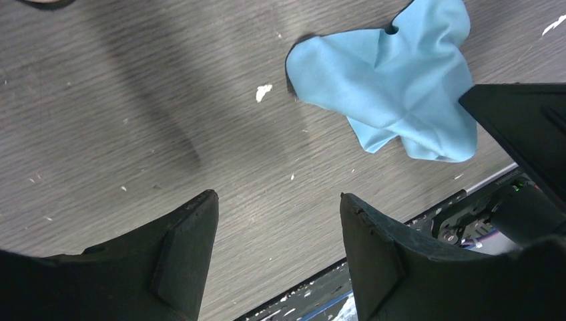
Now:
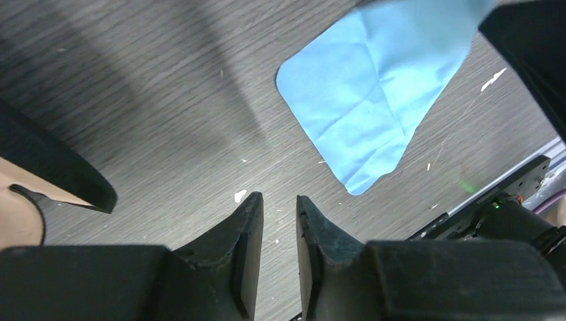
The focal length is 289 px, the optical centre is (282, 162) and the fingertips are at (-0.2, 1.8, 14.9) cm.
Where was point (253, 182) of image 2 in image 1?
[282, 79]
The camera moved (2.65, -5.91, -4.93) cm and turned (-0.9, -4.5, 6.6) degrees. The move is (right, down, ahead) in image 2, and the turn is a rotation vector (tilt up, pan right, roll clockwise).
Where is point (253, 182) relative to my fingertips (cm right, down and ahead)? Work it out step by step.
Same point in image 1: (282, 79)
Lens distortion: small
Without the rotation = (282, 79) rotated by (0.9, 4.5, -6.6) degrees = (295, 73)
Shift in y = 73 − 182 = -109 px
Pixels from centre = 73 − 162 = -89 px
Depth = (focal length × move down − pixels from centre × move ahead) ÷ shift = (289 × (-5.91) − (-89) × (-4.93)) ÷ (-109) = (-1707.99 − 438.77) ÷ (-109) = -2146.76 ÷ (-109) = 19.7 cm
Right of the camera = (x − centre x) × depth ÷ focal length = (253 − 282) × 19.7 ÷ 289 = -2.0 cm
Down from the camera = (y − centre y) × depth ÷ focal length = (182 − 162) × 19.7 ÷ 289 = 1.4 cm
Offset = (right, down, depth) − fingertips = (-2.0, 1.4, 19.7) − (-0.2, 1.8, 14.9) = (-1.8, -0.4, 4.8) cm
Between the fingers? no
